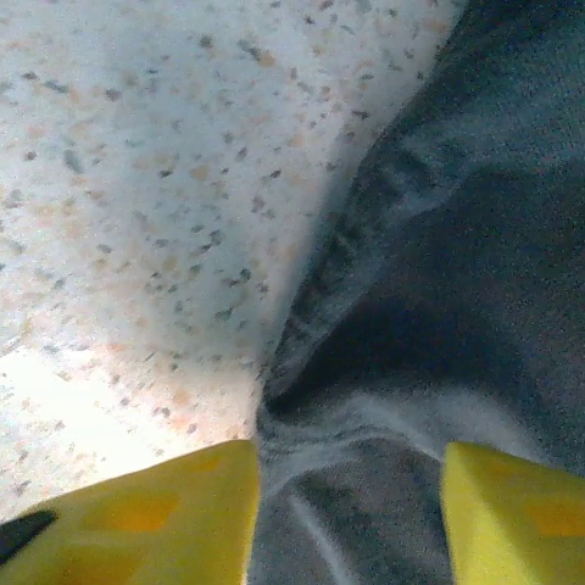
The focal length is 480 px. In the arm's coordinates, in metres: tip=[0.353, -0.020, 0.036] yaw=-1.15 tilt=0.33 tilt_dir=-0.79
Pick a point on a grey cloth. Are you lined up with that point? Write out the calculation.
Grey cloth: at (518, 291)
Going straight down, the gripper lands at: (331, 425)
Offset right in the image: about 0.043 m
Offset up in the image: about 0.027 m
Image right, in the arm's axes = (cos(yaw), sin(yaw)) = (cos(-1.15), sin(-1.15)) = (0.408, -0.913)
Image up, in the arm's axes = (-sin(yaw), cos(yaw)) = (0.913, 0.408)
Move = offset right * image right + offset up * image up = 0.043 * (0.408, -0.913) + 0.027 * (0.913, 0.408) = (0.042, -0.028) m
New position = tip + move = (0.353, -0.020) + (0.042, -0.028) = (0.395, -0.048) m
Length of the move = sqrt(0.042^2 + (-0.028)^2) = 0.050 m
Lined up (within 0.02 m)? 0.050 >= 0.02, so no
